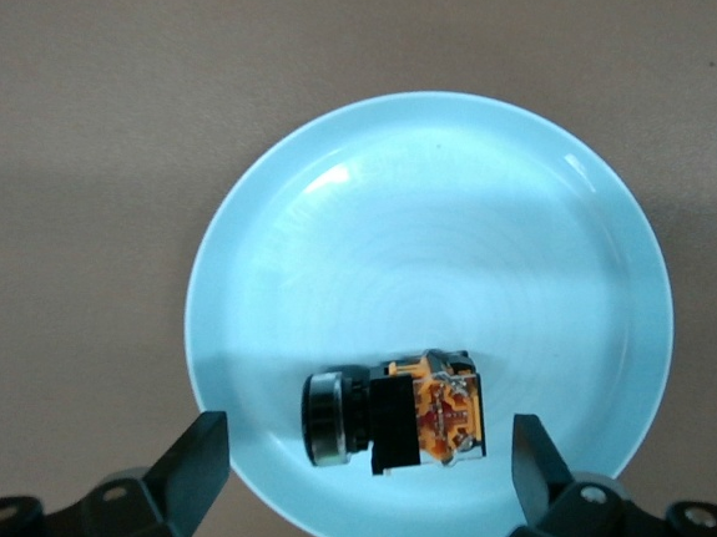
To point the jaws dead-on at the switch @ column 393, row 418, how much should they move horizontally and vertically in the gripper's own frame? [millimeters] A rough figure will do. right 8mm and up 1mm
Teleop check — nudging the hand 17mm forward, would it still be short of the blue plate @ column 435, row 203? yes
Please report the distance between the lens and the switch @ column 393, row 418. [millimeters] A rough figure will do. 180mm
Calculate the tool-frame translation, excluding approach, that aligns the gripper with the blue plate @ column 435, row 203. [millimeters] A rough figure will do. right 24mm and up 81mm
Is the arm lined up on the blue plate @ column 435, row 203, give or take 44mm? no
